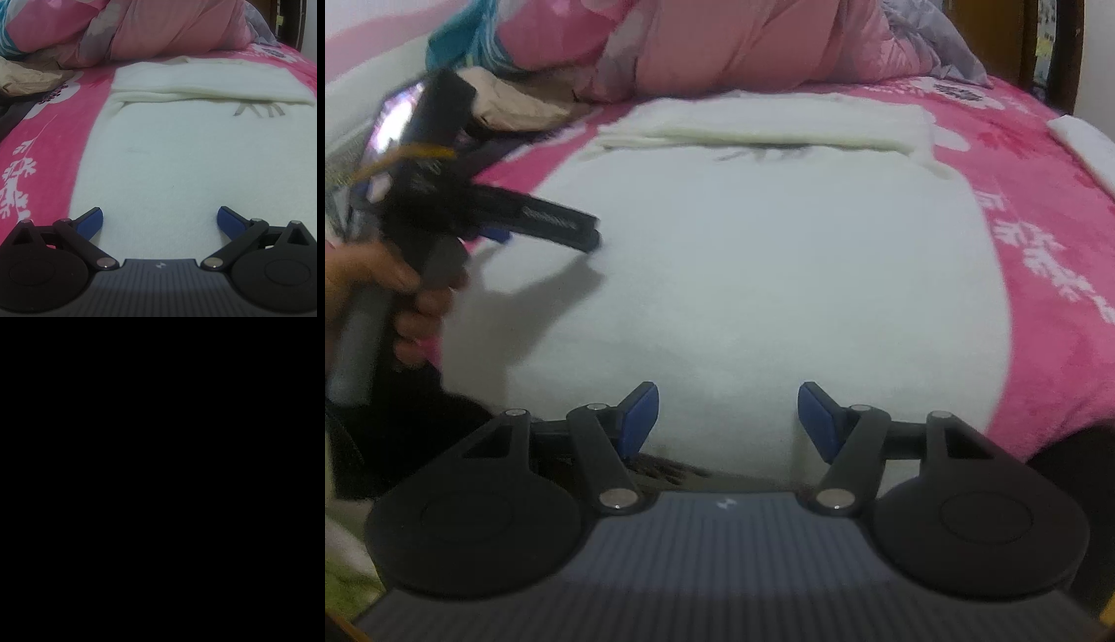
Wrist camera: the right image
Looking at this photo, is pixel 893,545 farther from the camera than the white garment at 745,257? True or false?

False.

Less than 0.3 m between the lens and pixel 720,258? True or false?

True.

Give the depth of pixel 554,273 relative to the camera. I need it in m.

0.242 m.

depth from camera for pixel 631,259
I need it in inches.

9.6 in.

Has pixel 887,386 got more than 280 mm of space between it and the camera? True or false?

False.

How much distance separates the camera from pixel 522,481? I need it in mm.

56 mm.

